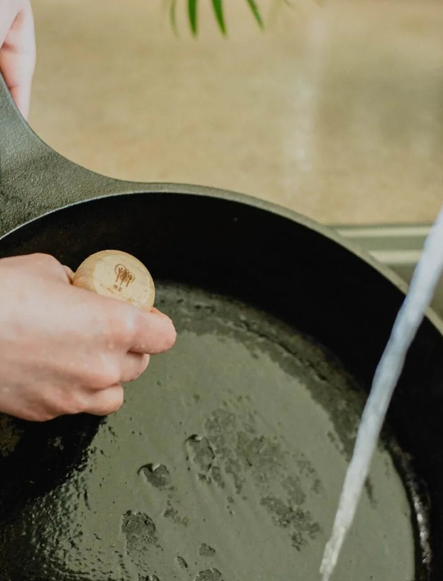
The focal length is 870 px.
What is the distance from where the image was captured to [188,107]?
945 mm

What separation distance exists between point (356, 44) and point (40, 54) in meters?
0.38

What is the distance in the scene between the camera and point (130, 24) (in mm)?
1066

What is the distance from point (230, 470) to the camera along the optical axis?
1.95ft

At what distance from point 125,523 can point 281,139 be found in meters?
0.48

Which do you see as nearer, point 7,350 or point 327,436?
point 7,350

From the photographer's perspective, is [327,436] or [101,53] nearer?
[327,436]

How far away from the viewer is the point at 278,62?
1.03 meters

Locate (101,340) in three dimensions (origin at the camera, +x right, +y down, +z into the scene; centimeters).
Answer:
(-6, 3, 46)

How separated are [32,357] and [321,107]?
61 centimetres

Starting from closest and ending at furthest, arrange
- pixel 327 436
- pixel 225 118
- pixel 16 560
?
1. pixel 16 560
2. pixel 327 436
3. pixel 225 118

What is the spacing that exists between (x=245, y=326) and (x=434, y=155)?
0.35 m

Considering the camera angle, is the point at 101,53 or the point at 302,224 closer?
the point at 302,224

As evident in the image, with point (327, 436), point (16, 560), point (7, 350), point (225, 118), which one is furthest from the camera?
point (225, 118)

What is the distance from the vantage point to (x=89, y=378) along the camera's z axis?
0.47 meters

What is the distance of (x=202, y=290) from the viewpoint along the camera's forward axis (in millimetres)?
684

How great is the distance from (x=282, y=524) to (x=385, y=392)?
113 millimetres

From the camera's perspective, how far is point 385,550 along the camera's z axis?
1.95ft

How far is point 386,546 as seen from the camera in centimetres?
60

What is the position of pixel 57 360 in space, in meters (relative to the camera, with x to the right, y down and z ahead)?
(-0.09, 0.04, 0.45)

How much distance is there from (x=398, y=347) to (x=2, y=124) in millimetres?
296

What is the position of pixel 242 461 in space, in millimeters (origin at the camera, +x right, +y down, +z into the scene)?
(14, 116, 599)

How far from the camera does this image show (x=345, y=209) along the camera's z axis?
822 mm
